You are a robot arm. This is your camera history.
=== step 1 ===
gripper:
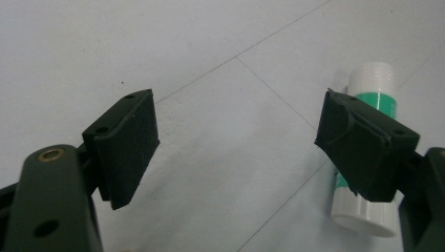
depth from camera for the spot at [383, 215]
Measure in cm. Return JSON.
{"result_cm": 9.9}
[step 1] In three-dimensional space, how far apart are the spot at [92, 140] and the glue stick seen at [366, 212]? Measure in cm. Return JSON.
{"result_cm": 11.4}
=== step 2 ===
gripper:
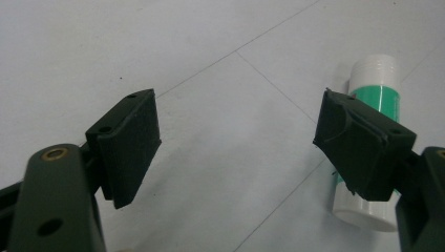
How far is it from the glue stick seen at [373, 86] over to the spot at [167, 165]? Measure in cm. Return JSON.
{"result_cm": 12.0}
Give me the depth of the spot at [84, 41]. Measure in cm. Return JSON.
{"result_cm": 15.9}
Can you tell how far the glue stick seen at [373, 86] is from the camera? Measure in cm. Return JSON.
{"result_cm": 12.3}
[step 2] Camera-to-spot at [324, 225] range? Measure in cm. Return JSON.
{"result_cm": 11.3}
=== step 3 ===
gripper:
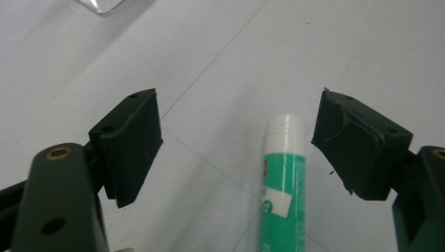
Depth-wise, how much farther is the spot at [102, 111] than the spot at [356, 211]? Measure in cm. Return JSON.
{"result_cm": 2.5}
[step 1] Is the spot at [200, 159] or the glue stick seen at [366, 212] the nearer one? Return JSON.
{"result": "glue stick seen at [366, 212]"}
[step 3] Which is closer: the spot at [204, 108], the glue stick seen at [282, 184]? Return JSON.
{"result": "glue stick seen at [282, 184]"}
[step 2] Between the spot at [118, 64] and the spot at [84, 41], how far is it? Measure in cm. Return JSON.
{"result_cm": 3.4}
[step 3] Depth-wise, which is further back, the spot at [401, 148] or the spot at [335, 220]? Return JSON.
{"result": "spot at [335, 220]"}
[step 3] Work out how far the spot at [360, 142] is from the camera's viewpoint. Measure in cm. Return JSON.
{"result_cm": 7.8}
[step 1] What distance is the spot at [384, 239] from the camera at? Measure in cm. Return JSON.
{"result_cm": 11.4}
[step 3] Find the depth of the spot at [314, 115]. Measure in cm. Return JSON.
{"result_cm": 16.8}
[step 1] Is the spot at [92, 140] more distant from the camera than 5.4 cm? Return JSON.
{"result": true}
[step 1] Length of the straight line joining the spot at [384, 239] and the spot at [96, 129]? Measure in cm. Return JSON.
{"result_cm": 14.1}
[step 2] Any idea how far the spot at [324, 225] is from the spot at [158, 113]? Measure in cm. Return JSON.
{"result_cm": 10.8}
